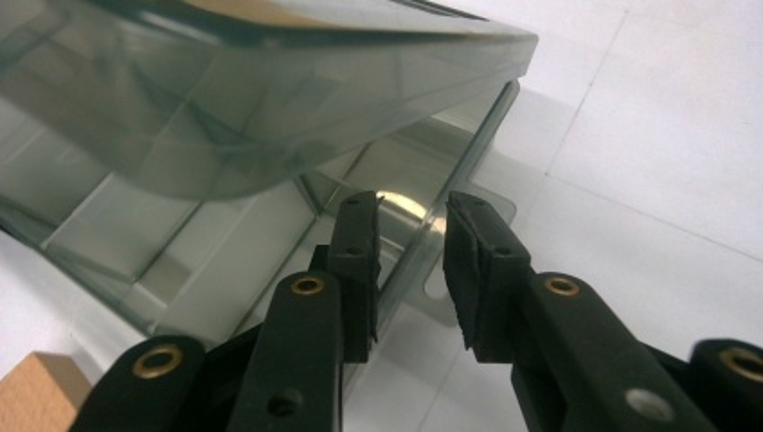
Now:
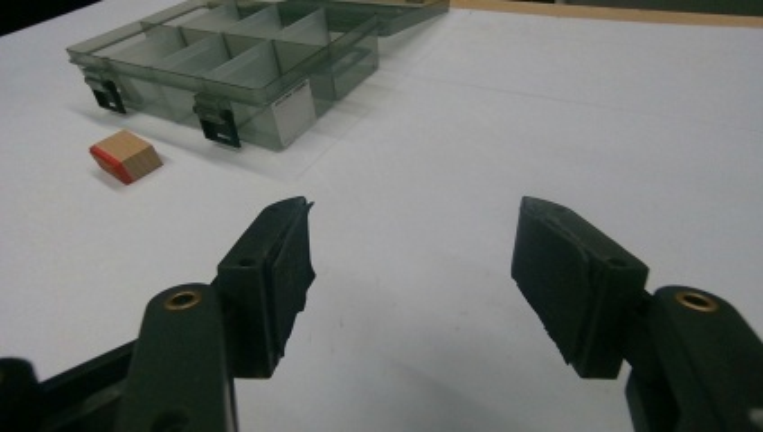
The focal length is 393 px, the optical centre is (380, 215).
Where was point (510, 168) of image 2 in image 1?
out of view
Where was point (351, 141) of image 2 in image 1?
[463, 399]
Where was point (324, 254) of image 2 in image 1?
out of view
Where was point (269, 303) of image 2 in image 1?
on the gripper
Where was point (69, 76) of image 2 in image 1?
out of view
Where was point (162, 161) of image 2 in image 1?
hidden
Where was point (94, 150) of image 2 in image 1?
out of view
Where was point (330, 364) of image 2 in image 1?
out of view
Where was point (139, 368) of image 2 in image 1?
on the gripper
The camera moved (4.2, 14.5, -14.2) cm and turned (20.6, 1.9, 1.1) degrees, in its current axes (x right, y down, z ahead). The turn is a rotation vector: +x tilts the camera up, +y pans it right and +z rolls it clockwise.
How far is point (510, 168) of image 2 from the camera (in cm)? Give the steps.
Same point in image 1: out of view, so can't triangulate
Estimated depth ≈ 21.0 cm
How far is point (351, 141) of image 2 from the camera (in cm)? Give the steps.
Same point in image 1: (463, 399)
Lens distortion: small
Without the rotation = (463, 399) rotated by (-20.6, -1.9, -1.1) degrees = (478, 613)
Disparity in y = 613 - 141 = 472 px
Pixels from centre = 613 - 215 = 398 px
Depth = (focal length × move down - pixels from centre × move ahead) / disparity = (393 × 14.5 - 398 × (-14.2)) / 472 = (5698.5 - (-5651.6)) / 472 = 11350.1 / 472 = 24.0 cm
